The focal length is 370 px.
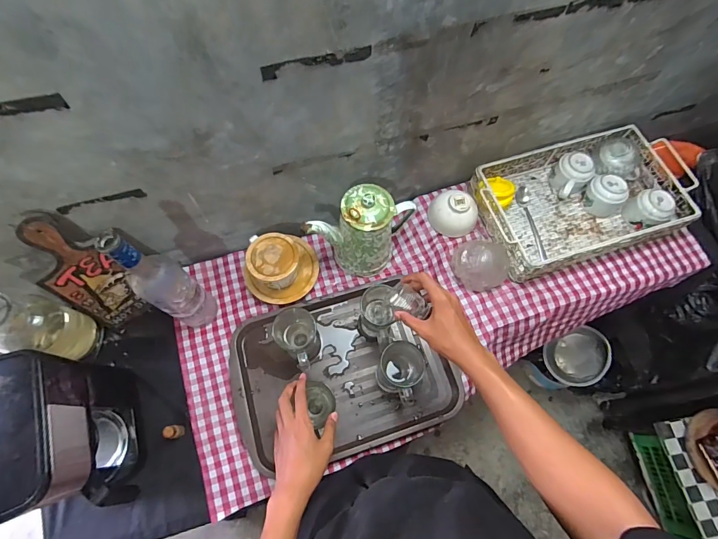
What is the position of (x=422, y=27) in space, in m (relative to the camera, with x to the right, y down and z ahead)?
(0.083, -0.317, 0.484)

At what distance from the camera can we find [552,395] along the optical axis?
1464mm

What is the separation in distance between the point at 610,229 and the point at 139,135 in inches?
37.12

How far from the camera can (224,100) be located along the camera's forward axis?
0.490m

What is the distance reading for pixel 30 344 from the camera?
679 millimetres

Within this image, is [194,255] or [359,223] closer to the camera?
[359,223]

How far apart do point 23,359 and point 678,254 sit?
1227mm

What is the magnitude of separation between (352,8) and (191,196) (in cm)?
39.3

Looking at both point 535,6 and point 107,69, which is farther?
point 535,6

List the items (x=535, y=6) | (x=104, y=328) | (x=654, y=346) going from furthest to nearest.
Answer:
(x=654, y=346) → (x=104, y=328) → (x=535, y=6)

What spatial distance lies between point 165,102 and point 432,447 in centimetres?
138.9

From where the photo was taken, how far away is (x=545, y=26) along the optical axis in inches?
21.46

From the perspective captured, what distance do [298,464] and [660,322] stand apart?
3.469 feet

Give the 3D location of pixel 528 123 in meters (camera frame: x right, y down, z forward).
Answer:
(0.357, -0.306, 0.776)

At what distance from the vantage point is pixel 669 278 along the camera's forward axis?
81.8cm

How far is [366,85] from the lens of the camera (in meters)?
0.540

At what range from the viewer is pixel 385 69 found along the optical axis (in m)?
0.530

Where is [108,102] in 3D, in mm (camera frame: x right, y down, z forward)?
(-297, -198, 438)

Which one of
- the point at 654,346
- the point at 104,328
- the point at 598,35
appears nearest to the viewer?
the point at 598,35

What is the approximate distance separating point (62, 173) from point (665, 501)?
1808 mm

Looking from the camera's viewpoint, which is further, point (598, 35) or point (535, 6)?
point (598, 35)

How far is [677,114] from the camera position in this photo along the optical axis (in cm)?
96.0

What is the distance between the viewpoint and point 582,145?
857 mm
